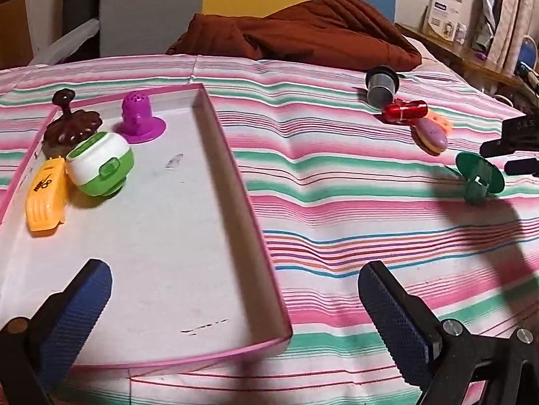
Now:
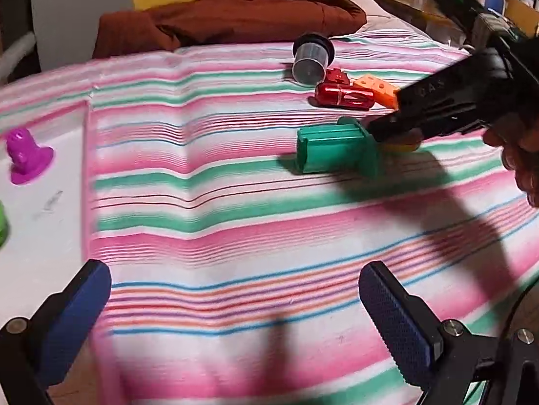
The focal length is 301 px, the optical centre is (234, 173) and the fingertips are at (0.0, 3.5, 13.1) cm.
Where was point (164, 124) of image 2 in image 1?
[267, 118]
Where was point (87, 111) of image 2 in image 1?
[203, 93]
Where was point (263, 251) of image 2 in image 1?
[367, 219]
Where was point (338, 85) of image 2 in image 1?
[404, 112]
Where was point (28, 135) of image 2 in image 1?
[146, 100]
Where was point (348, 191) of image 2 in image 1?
[419, 189]
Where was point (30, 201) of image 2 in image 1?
[144, 158]
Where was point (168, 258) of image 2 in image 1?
[295, 217]
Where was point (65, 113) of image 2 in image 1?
[175, 91]
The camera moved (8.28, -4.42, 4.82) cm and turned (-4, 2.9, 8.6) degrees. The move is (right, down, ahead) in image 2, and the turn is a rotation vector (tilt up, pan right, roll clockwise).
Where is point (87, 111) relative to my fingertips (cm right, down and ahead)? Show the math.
In image 1: (203, 93)
Lens distortion: too large to triangulate
Depth: about 28.8 cm
Right of the camera: about -15.6 cm
Down from the camera: about -6.6 cm
From the fingertips = (right, down, depth) - fingertips = (-15.6, -6.6, 28.8) - (0.0, 3.5, 13.1) = (-15.6, -10.1, 15.7) cm
If I closed now, would that point be between the fingertips? no
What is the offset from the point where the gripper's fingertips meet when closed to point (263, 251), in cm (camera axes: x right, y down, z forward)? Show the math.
In image 1: (367, 219)
Lens distortion: too large to triangulate
Depth: about 18.8 cm
Right of the camera: about 1.9 cm
Down from the camera: about 5.0 cm
From the fingertips = (right, down, depth) - fingertips = (1.9, 5.0, 18.8) - (0.0, 3.5, 13.1) = (1.9, 1.5, 5.7) cm
If I closed now, would that point be between the fingertips? no
